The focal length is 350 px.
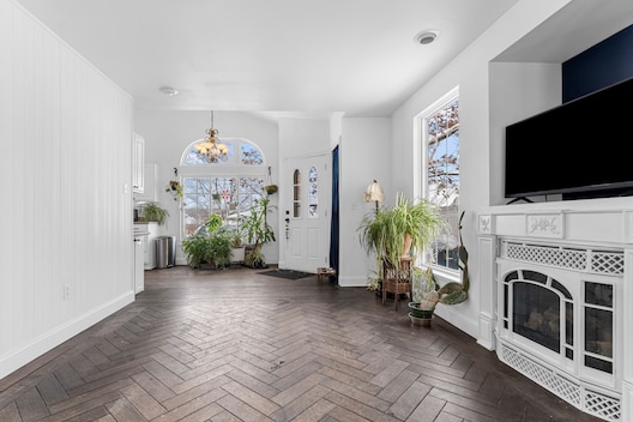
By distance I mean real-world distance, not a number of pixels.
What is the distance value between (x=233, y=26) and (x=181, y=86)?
49.4 inches

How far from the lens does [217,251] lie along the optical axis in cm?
627

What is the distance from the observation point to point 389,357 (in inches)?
91.4

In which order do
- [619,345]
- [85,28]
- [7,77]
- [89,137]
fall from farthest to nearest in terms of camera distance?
[89,137] > [85,28] > [7,77] > [619,345]

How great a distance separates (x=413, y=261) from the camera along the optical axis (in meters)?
3.66

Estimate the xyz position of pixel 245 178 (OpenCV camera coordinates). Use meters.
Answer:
(-1.48, -0.67, 7.10)

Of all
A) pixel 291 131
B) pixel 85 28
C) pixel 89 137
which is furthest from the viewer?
pixel 291 131

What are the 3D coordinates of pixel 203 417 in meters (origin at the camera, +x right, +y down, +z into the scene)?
(-0.55, 1.01, 1.63)

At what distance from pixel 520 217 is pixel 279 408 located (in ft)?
5.96

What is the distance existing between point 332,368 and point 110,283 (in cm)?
241

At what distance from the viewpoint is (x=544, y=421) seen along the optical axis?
167 centimetres

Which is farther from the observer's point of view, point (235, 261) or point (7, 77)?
point (235, 261)

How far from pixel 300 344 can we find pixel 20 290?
1888 millimetres

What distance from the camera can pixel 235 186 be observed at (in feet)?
23.3

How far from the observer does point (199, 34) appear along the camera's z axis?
8.41ft

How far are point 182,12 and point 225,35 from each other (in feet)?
1.17

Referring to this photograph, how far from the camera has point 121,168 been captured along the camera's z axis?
3.59 meters

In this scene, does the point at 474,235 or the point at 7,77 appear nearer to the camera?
the point at 7,77

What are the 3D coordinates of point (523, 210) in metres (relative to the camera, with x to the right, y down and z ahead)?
(1.28, 0.00, 2.19)

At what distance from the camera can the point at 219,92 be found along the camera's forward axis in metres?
3.66

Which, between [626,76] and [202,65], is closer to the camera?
[626,76]

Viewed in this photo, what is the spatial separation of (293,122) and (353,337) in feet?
14.8

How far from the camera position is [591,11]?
6.76 feet
